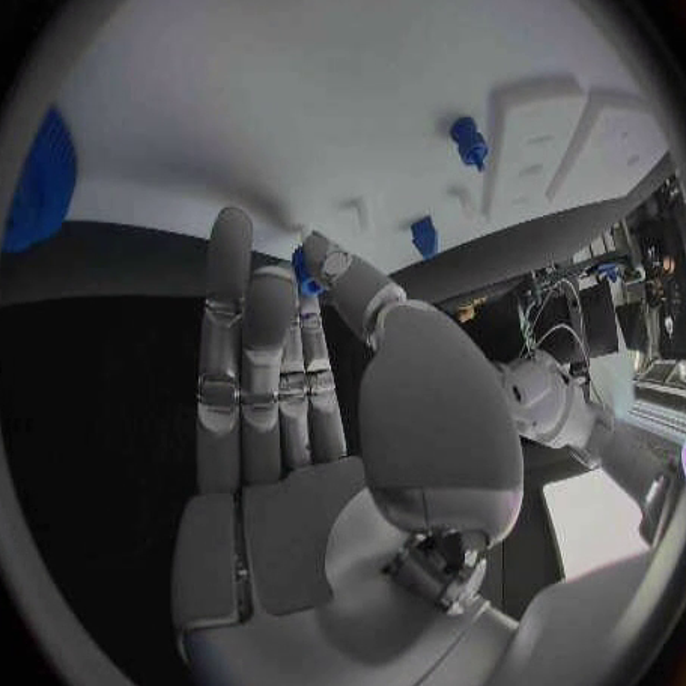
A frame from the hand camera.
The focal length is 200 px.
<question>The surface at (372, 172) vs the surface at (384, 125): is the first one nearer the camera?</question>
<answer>nope</answer>
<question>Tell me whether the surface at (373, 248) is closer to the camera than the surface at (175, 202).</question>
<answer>nope</answer>
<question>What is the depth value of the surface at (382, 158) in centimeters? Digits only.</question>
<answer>8.6</answer>
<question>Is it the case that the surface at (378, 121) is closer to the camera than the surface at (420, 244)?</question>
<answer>yep</answer>
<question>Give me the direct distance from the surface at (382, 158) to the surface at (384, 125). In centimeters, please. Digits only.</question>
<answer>1.8</answer>
